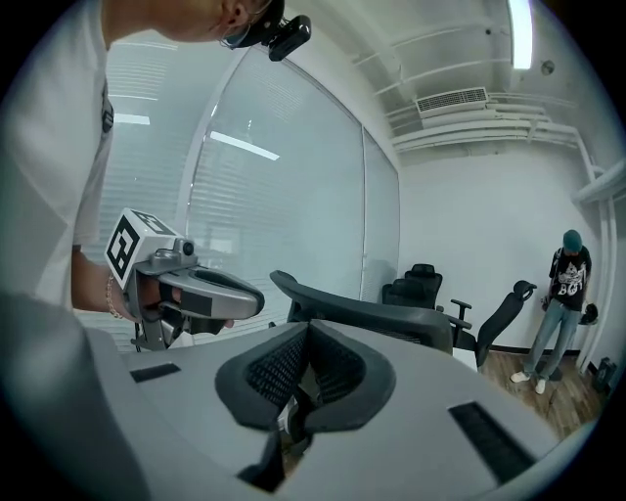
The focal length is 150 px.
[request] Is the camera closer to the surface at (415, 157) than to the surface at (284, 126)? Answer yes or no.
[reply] No
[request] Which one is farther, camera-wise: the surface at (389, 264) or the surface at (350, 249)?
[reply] The surface at (389, 264)
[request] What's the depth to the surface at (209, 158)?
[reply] Roughly 39.1 cm
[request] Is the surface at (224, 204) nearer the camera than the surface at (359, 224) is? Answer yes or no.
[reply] Yes
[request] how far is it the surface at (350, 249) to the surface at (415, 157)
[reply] Roughly 198.0 cm
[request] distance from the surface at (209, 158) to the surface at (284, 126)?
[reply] Roughly 38.7 cm
